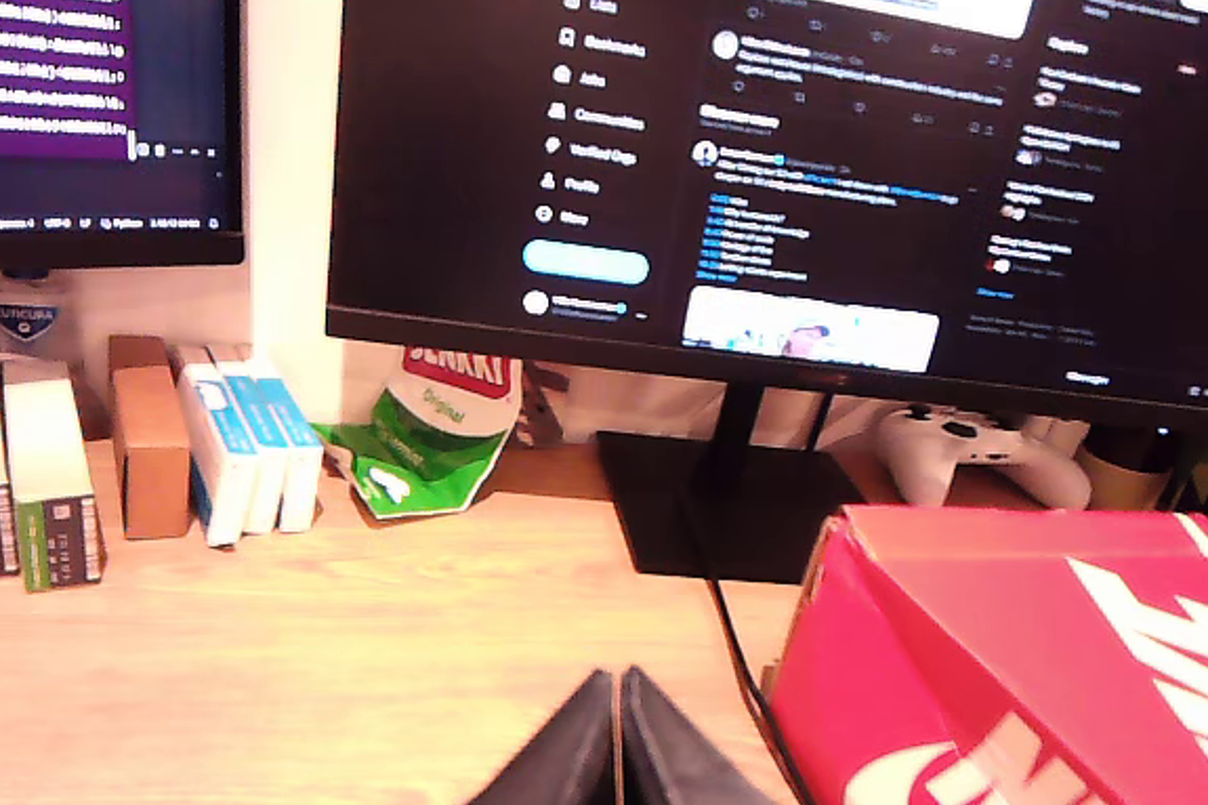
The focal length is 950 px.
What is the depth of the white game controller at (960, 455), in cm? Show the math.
Real span ≈ 14.5 cm
Opposite edges: (878, 453), (1069, 459)
Span in pixels = √((1069 - 878)² + (459 - 453)²) = 191 px
Depth = focal length × real span / span in pixels = 950 × 14.5 / 191 = 72.1 cm
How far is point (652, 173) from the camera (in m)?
0.486
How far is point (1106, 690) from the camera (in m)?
0.321
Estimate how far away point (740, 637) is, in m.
0.500
